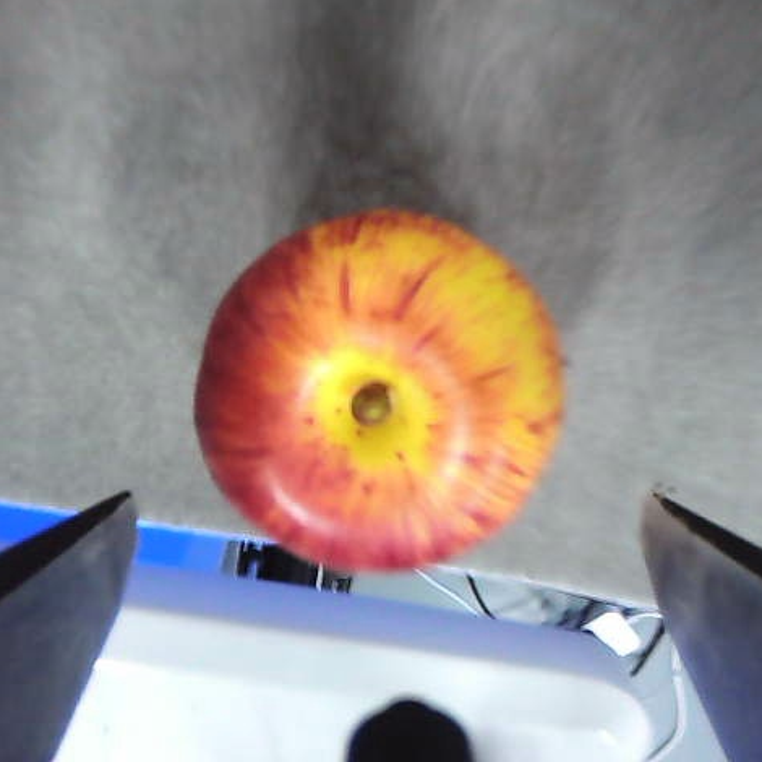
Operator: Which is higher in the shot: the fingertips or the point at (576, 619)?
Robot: the fingertips
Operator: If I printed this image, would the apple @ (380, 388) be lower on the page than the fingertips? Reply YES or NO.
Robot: NO
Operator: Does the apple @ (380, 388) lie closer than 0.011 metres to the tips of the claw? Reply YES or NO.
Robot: NO
